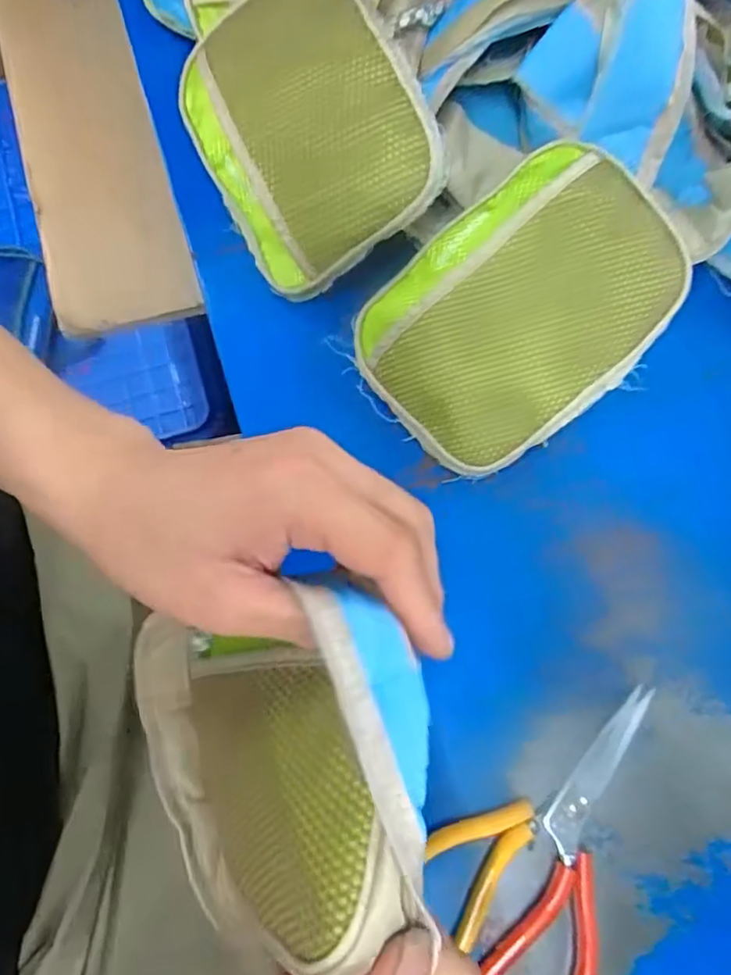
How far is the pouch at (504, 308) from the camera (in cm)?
36.6
